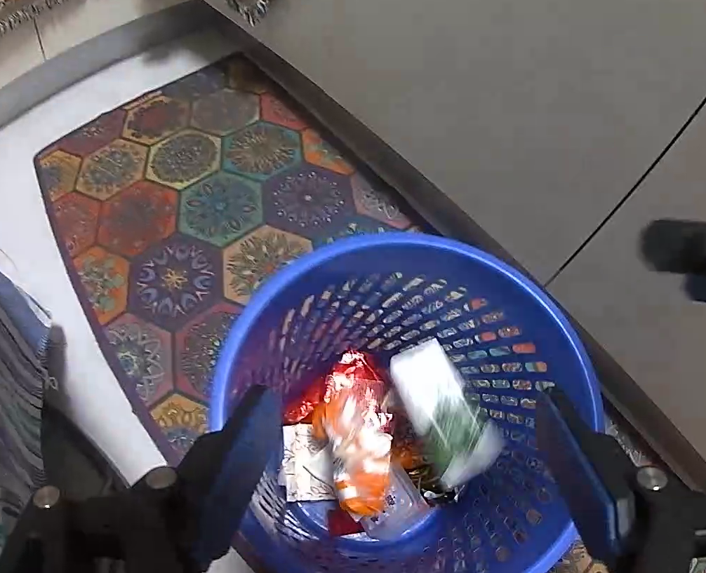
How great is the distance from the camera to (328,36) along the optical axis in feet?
1.688

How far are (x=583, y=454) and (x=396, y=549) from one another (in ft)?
1.186

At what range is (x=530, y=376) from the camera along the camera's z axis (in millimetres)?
320

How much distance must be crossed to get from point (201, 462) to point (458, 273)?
258mm

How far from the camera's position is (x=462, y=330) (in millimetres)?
367

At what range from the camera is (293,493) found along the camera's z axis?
0.375 m

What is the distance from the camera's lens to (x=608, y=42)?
0.843ft

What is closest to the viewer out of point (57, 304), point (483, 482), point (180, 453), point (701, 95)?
point (701, 95)

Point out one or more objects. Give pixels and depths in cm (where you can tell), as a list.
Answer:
- hexagon-patterned rug [187,209]: 59.0 cm
- blue plastic mesh basket [300,294]
- blurred orange packet [358,449]: 36.2 cm

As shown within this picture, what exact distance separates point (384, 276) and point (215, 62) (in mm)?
716

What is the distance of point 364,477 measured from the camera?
34.7 centimetres

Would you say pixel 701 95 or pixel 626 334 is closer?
pixel 701 95

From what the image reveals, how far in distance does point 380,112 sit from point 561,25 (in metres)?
0.284

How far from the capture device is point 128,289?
0.518 metres

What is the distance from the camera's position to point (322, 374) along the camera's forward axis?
1.452 feet

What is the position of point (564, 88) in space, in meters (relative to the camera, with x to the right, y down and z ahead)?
(0.182, -0.175, 0.316)

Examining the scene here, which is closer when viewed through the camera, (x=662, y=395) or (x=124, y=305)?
(x=662, y=395)

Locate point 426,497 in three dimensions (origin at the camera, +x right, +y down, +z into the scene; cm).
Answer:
(7.0, 21.7, 39.7)
